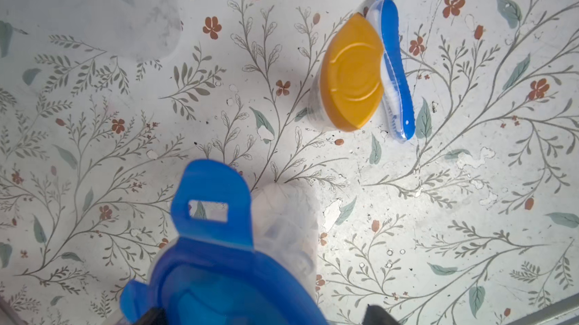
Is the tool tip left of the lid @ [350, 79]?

yes

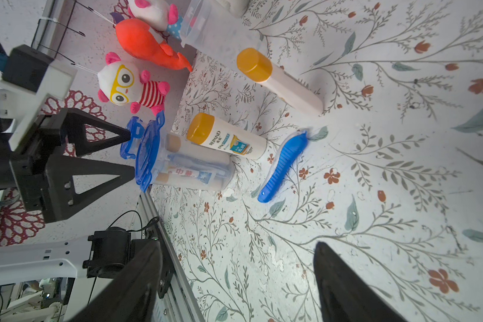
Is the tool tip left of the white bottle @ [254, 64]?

yes

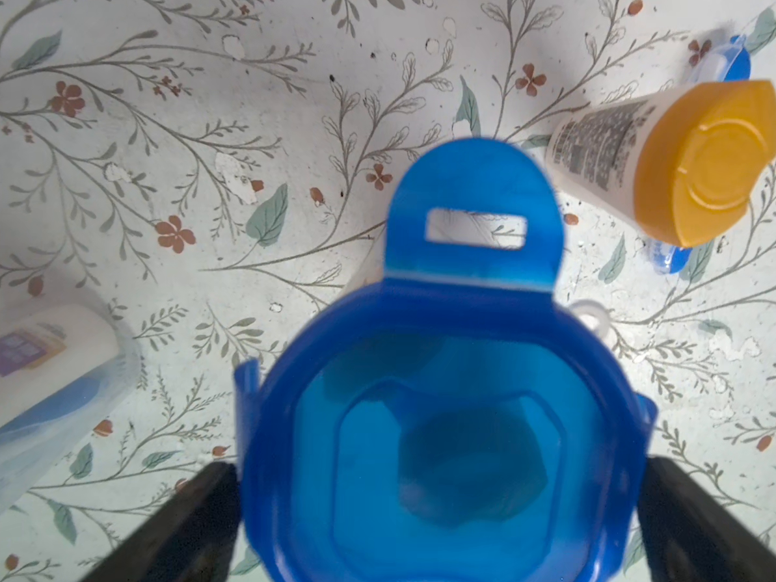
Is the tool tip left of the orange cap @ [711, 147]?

yes

